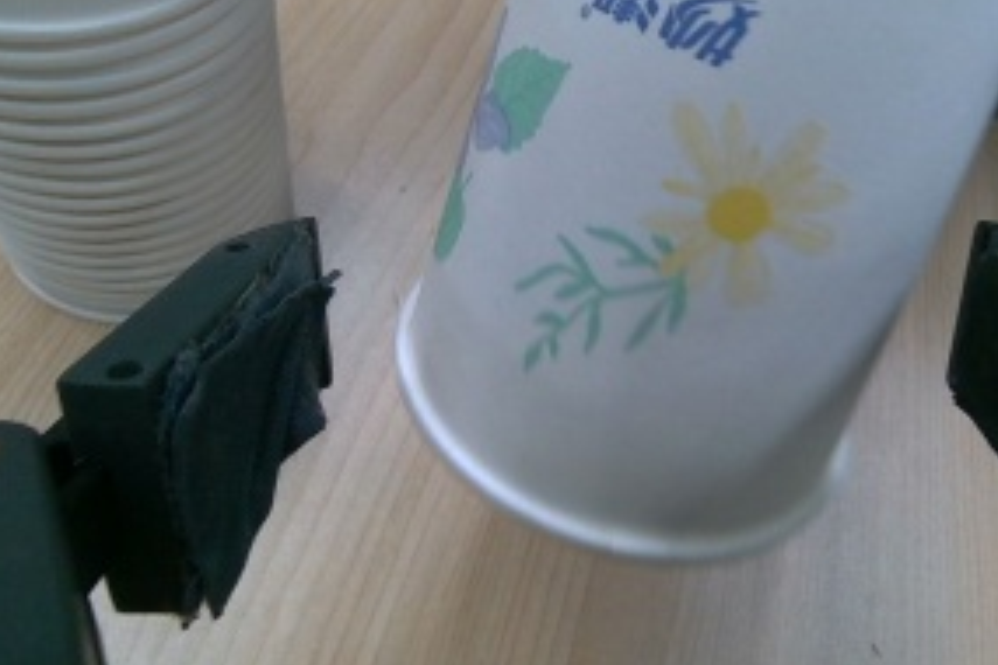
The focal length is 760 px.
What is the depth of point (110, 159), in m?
0.144
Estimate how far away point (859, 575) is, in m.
0.197
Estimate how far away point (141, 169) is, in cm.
14.9
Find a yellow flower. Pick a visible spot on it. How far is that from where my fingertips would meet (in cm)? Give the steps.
Where the fingertips would meet: pixel (628, 299), depth ≈ 11.4 cm
Yellow flower: pixel (758, 197), depth ≈ 7.8 cm
Forward = object depth − fingertip depth = 7.8 − 11.4 = -3.6 cm
Right of the fingertips ≈ 1.0 cm
Down from the fingertips ≈ -1.3 cm
Distance = √(forward² + right² + down²) = √((-3.6)² + 1.0² + (-1.3)²) = 4.0 cm
